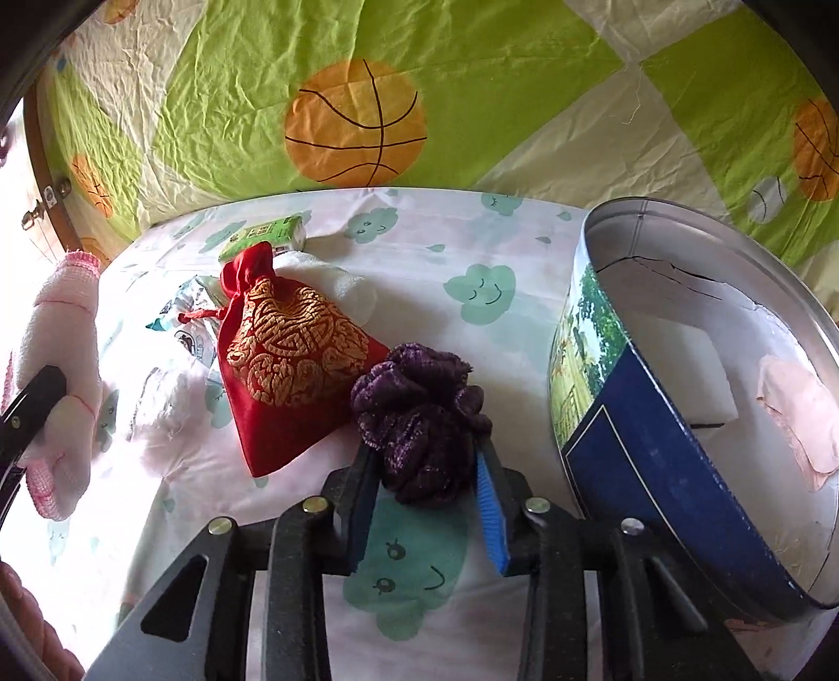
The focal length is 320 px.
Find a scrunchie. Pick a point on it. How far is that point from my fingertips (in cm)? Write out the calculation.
Where the fingertips would meet: pixel (425, 449), depth: about 12.9 cm
Scrunchie: pixel (415, 407), depth: about 11.5 cm
Ahead = object depth - fingertip depth = 11.5 - 12.9 = -1.4 cm
Right of the fingertips: about -0.4 cm
Down from the fingertips: about -2.0 cm
Distance = sqrt(ahead^2 + right^2 + down^2) = sqrt((-1.4)^2 + (-0.4)^2 + (-2.0)^2) = 2.5 cm
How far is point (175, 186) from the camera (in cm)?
30.7
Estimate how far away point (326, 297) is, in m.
0.158
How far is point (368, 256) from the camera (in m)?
0.233
